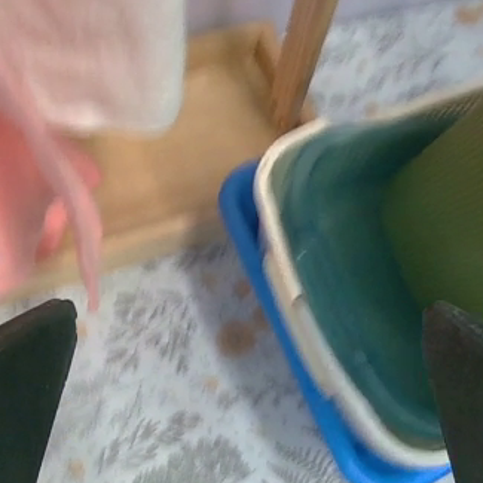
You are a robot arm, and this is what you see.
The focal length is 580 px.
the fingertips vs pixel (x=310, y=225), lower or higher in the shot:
Lower
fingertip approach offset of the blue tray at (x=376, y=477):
59 mm
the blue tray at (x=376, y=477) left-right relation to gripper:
Right
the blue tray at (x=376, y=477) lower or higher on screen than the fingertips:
Lower
